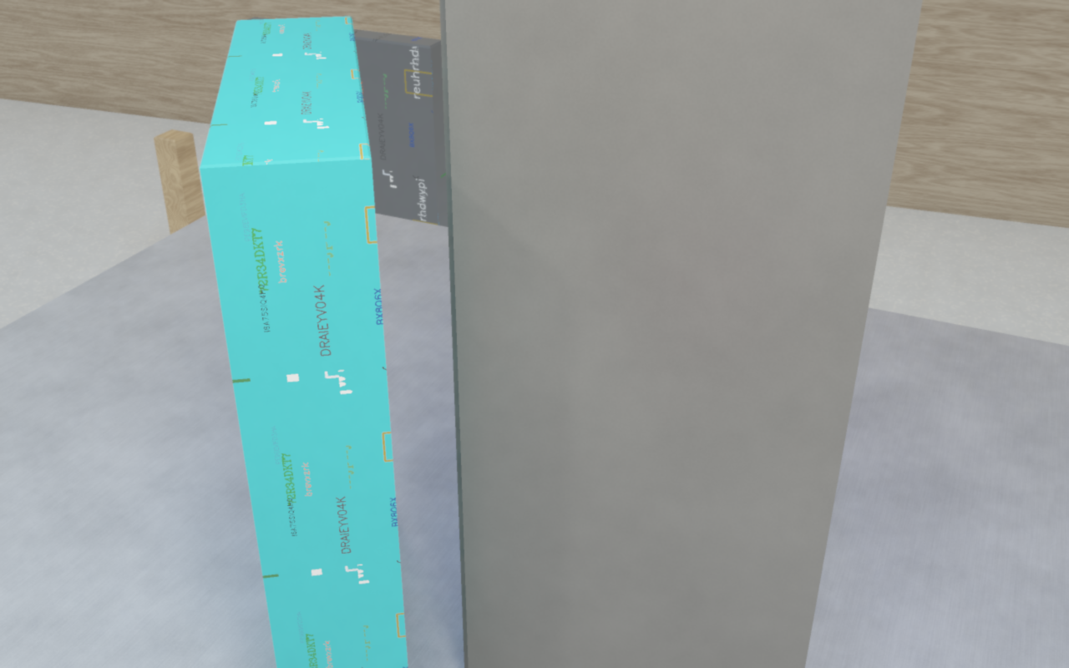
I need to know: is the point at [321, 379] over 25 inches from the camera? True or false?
false
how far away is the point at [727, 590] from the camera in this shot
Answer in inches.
18.4
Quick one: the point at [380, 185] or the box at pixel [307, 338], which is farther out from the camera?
point at [380, 185]
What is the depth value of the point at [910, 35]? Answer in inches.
13.5
